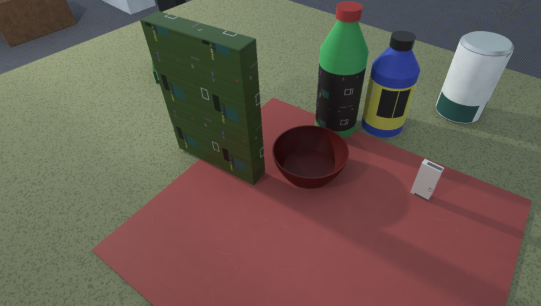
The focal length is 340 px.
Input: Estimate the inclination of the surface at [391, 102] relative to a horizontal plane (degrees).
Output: 90
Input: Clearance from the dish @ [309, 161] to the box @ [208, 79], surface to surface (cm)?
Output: 1.1
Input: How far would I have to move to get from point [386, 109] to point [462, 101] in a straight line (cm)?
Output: 12.1
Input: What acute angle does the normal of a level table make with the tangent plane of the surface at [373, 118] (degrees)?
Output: 0
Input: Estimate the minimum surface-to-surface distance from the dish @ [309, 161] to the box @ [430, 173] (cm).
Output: 8.3
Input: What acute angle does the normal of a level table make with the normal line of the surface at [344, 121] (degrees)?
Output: 90
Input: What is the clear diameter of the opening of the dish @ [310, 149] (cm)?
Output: 9.5
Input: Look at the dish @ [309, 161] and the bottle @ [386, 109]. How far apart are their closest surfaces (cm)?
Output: 7.2
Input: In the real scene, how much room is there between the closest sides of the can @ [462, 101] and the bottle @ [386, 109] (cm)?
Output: 6.3
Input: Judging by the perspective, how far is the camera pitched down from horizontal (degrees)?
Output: 45
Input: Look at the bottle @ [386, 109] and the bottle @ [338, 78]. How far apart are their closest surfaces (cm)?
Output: 1.2
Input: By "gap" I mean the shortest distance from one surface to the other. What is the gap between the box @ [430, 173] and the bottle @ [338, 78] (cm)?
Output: 12.2
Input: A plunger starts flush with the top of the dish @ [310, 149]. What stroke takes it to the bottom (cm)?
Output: 3.4
